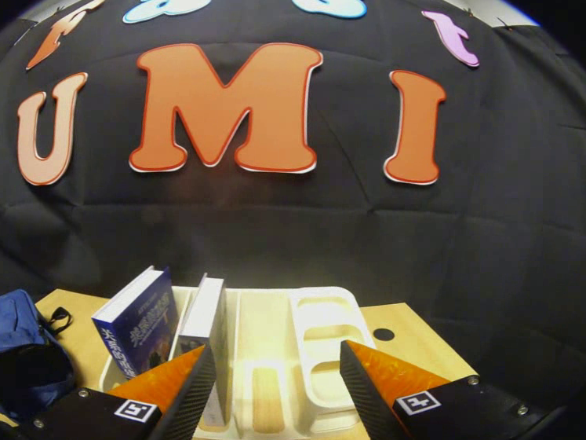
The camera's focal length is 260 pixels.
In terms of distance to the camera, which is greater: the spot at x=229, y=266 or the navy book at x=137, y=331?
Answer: The spot at x=229, y=266.
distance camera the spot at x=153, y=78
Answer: 37 centimetres.
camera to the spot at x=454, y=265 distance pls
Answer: 62 centimetres.
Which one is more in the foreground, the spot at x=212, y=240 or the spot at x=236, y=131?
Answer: The spot at x=236, y=131.
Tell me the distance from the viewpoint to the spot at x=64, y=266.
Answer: 48 centimetres.
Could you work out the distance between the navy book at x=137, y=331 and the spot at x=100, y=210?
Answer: 37 centimetres.
